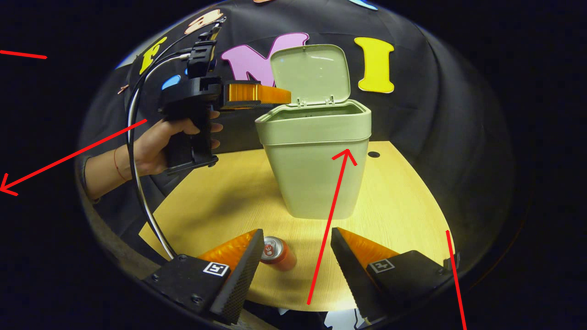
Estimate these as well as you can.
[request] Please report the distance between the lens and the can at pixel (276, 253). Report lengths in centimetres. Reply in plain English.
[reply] Somewhere near 17.9 cm.
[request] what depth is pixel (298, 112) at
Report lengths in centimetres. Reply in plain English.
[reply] Pixel (298, 112) sits about 35.8 cm away.
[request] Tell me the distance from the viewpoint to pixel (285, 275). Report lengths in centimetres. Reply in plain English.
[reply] About 21.9 cm from the camera.
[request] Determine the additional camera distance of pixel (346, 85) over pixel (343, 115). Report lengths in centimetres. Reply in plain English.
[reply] 11.3 cm behind.
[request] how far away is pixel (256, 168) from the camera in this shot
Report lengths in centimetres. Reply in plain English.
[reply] About 61.3 cm from the camera.
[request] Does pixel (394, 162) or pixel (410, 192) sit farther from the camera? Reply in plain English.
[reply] Pixel (394, 162) is more distant.
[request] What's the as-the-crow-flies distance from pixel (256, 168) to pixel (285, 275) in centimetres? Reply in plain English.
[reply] It comes to 48.6 cm.
